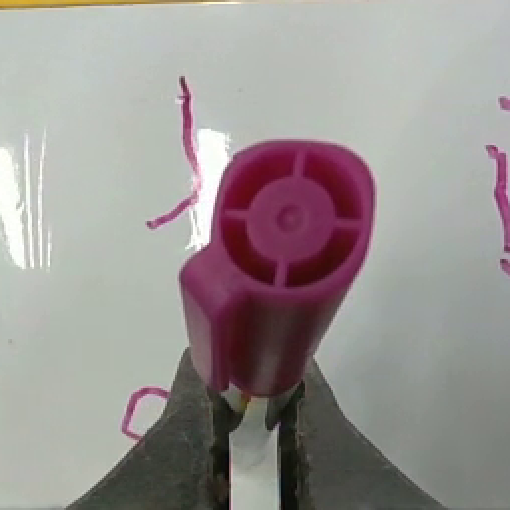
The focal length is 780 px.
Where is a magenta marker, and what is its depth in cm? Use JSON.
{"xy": [269, 279], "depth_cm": 6.4}
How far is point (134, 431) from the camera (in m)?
0.222
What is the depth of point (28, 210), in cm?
22.0
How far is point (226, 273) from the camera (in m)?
0.064
